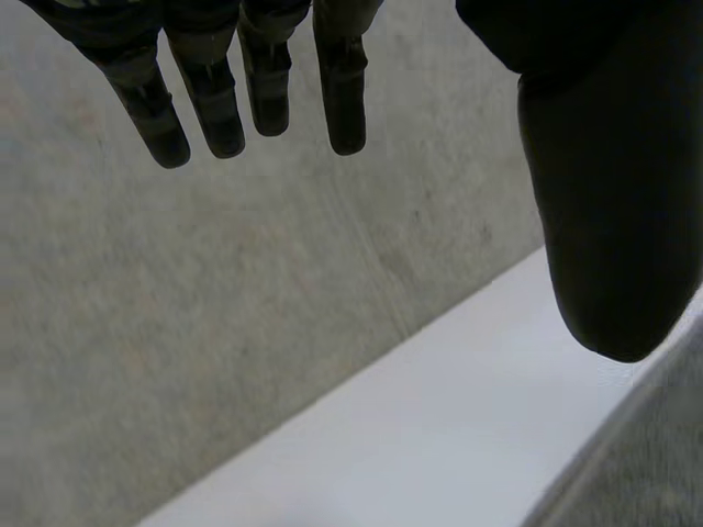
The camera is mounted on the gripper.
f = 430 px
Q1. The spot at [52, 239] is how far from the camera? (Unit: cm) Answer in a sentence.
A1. From the viewpoint of this photo, the spot at [52, 239] is 42.9 cm away.

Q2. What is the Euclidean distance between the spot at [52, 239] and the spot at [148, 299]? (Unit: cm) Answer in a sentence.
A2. A straight line from the spot at [52, 239] to the spot at [148, 299] would be 10.8 cm long.

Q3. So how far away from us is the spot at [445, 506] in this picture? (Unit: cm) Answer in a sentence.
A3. The camera sees the spot at [445, 506] at a depth of 27.5 cm.

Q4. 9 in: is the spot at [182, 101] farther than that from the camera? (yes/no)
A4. Yes

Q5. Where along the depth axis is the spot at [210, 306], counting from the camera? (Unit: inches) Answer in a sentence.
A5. Relative to the camera, the spot at [210, 306] sits at a depth of 19.4 in.

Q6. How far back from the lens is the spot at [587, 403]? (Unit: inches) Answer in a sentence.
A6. In this image, the depth of the spot at [587, 403] is roughly 12.1 in.

